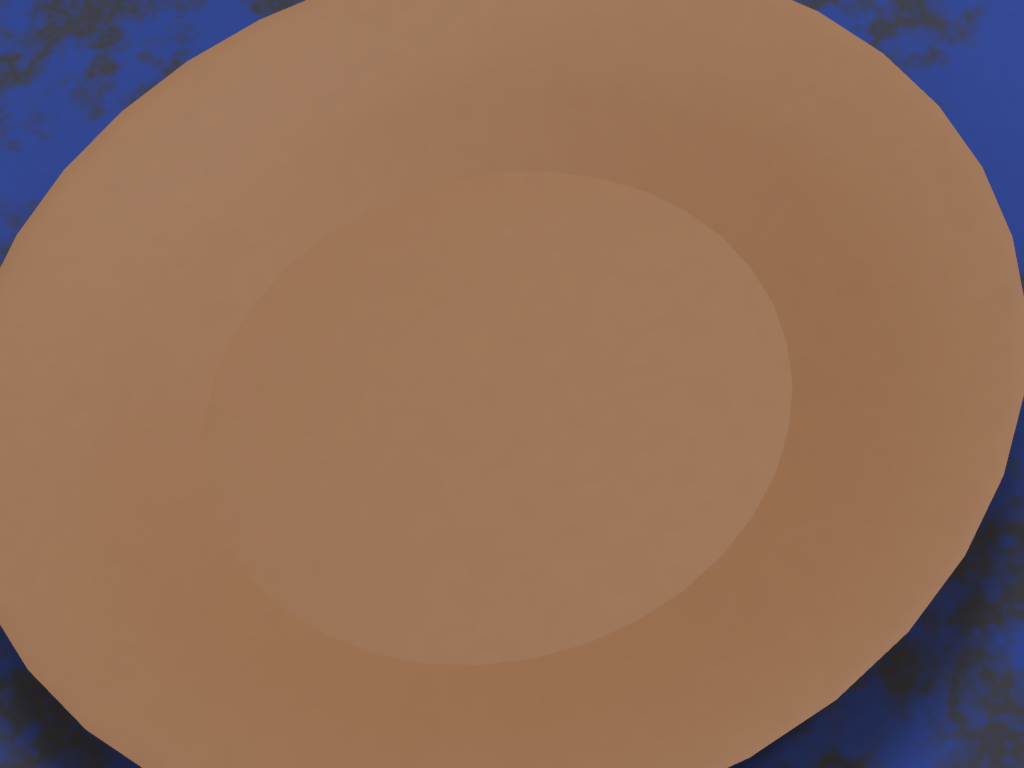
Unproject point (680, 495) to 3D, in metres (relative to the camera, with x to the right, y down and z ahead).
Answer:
(0.028, 0.019, 0.454)

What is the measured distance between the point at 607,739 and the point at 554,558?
1.68 inches

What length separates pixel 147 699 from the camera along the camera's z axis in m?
0.432

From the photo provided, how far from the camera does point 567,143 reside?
1.637ft

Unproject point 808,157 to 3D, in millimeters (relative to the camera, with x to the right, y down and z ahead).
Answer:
(52, -40, 480)

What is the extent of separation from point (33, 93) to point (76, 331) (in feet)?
0.248

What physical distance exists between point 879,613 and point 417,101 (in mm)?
144

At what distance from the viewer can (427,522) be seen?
0.459m

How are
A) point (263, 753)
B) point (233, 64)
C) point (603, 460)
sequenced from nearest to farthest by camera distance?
point (263, 753)
point (603, 460)
point (233, 64)

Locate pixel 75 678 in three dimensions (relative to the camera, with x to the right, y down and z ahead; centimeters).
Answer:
(-6.9, 4.7, 43.4)

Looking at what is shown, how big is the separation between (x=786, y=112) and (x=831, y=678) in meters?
0.118

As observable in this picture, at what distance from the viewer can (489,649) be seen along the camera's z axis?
0.443 m

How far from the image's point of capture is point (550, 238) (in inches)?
19.28

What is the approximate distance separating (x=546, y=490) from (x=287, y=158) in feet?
0.286

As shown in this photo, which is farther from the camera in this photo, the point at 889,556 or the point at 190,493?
the point at 190,493

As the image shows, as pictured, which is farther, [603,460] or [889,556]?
[603,460]

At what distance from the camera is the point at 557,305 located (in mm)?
481

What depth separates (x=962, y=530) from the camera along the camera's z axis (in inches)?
16.59

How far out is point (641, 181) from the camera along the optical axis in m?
0.493

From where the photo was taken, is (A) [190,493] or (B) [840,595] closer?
(B) [840,595]

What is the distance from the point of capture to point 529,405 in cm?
46.9

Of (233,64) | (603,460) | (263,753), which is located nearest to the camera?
(263,753)

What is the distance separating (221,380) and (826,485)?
11.1cm
